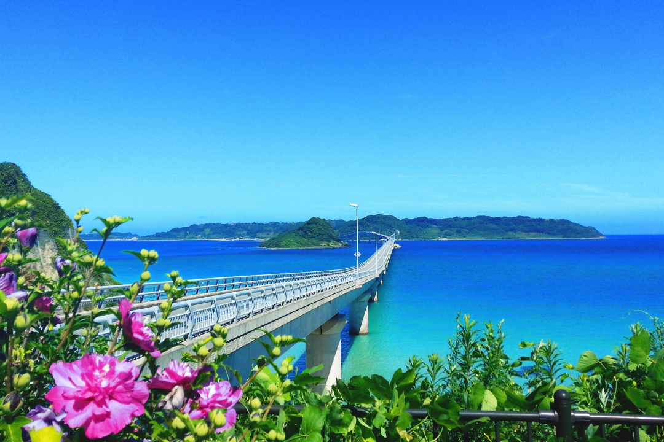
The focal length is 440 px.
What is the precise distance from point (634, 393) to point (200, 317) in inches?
393

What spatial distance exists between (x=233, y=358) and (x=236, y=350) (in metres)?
0.23

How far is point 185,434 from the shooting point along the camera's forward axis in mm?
1093

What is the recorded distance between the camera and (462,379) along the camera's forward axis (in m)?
3.94

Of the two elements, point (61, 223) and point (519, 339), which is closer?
point (519, 339)

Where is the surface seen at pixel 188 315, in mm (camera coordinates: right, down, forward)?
(-3225, 2120, 9781)

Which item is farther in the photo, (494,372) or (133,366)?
(494,372)

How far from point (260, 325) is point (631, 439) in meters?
12.4

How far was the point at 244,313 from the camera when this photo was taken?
1351 centimetres

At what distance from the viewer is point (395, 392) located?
1994 millimetres

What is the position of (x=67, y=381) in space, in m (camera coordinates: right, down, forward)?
(-0.61, 0.37, 1.00)

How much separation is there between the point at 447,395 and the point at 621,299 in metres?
66.9

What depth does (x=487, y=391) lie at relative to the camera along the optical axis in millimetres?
2596

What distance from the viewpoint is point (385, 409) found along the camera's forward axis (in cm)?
212

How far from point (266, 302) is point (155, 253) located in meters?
14.5

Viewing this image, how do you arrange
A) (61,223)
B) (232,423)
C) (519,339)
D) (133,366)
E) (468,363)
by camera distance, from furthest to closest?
(61,223)
(519,339)
(468,363)
(232,423)
(133,366)

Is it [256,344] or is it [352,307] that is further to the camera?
[352,307]

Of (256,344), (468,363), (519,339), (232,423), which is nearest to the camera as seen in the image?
(232,423)

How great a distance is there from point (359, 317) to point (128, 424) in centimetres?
4132

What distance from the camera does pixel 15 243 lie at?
1.49 metres

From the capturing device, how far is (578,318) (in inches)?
1807

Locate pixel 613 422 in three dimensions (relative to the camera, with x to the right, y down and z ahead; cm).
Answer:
(147, 105, 228)

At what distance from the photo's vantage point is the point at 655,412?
242 centimetres
